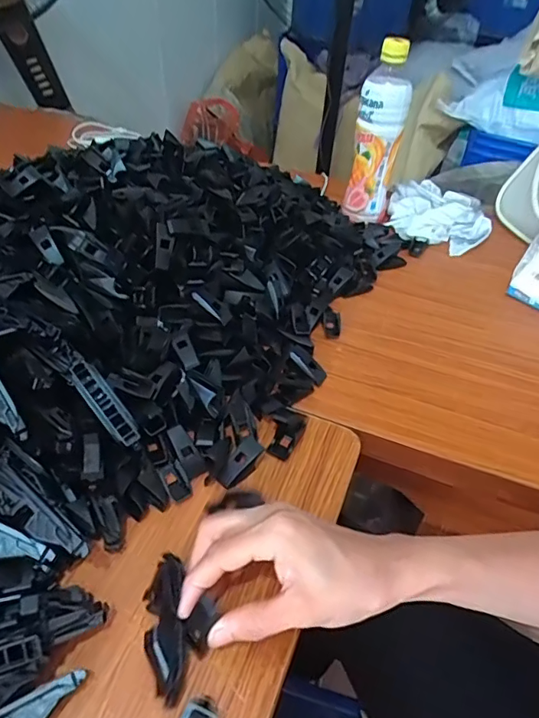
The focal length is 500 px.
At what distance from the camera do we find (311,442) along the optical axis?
0.408 m

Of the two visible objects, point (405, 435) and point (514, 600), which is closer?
point (514, 600)

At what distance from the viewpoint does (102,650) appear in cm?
29.6

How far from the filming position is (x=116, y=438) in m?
0.366

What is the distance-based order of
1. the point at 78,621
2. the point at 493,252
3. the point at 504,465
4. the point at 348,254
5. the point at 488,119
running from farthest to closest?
the point at 488,119
the point at 493,252
the point at 348,254
the point at 504,465
the point at 78,621

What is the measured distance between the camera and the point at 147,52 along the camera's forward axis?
154.6 centimetres

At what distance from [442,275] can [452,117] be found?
571mm

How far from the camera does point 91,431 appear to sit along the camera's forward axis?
0.365 meters

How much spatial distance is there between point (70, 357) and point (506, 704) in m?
0.463

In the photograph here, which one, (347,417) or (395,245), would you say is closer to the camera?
(347,417)

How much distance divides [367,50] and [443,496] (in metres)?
1.584

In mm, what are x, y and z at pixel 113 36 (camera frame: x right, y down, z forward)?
(-468, -970, 1500)

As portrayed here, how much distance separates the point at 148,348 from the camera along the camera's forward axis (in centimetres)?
41.8

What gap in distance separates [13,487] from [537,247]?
572mm

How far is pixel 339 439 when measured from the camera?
1.355 ft

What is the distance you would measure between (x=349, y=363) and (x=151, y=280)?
20.3 centimetres

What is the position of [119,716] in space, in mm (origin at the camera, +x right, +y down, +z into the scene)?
(-81, 195, 272)

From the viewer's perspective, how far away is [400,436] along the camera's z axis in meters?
0.425

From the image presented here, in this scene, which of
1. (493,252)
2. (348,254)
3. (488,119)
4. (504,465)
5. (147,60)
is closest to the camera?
(504,465)

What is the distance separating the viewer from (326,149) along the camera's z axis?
129.2 cm

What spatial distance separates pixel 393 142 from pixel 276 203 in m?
0.177

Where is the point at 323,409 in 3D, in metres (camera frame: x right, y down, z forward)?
(0.048, 0.045, 0.442)

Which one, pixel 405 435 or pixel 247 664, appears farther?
pixel 405 435
